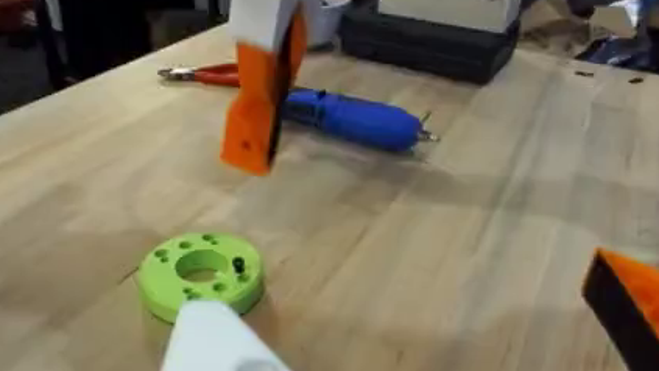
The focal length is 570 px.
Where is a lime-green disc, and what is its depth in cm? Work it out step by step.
Location: (201, 265)
Opposite edges: (137, 283), (263, 268)
Size in pixels = sqrt((263 - 137)**2 + (283 - 268)**2) = 127 px
Physical size ~ 8.7 cm
Depth = focal length * physical size / size in pixels = 570 * 8.7 / 127 = 39.0 cm
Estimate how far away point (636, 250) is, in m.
0.486
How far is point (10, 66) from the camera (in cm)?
324.7
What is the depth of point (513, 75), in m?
0.819
